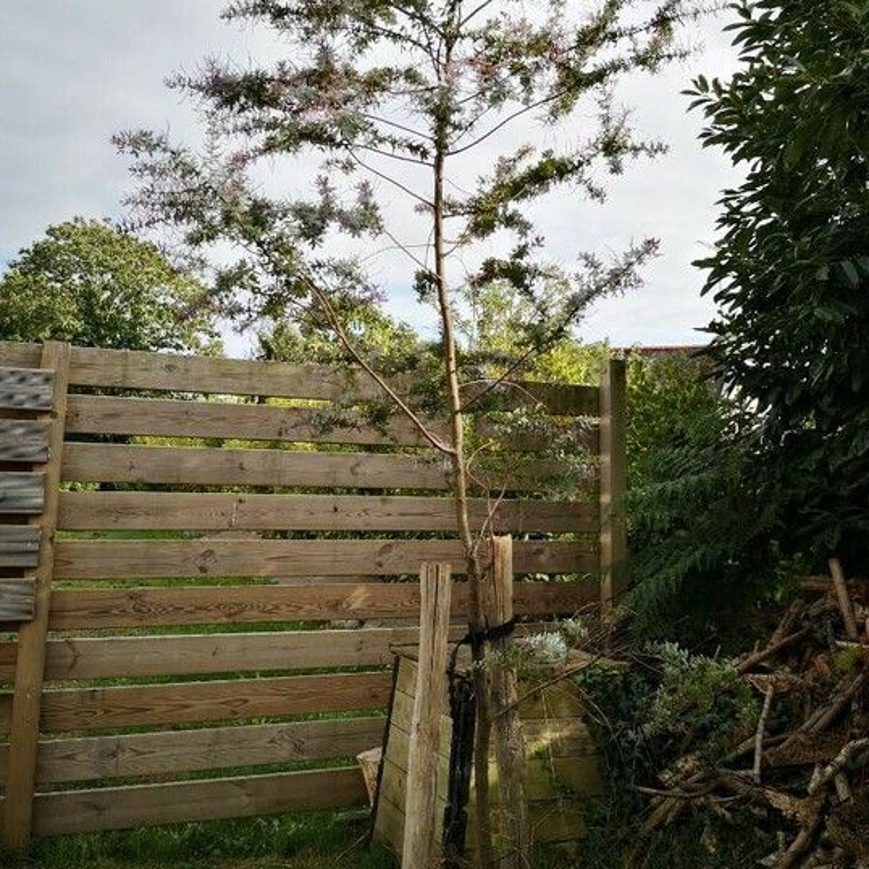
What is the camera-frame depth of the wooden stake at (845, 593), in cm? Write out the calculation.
Edge pixels: (832, 557), (854, 639)
Real size across the view ≈ 32.7 cm
Size in pixels = sqrt((854 - 832)^2 + (639 - 557)^2) = 85 px
Focal length ≈ 1020 px
Depth = focal length * real size / size in pixels = 1020 * 32.7 / 85 = 392.4 cm
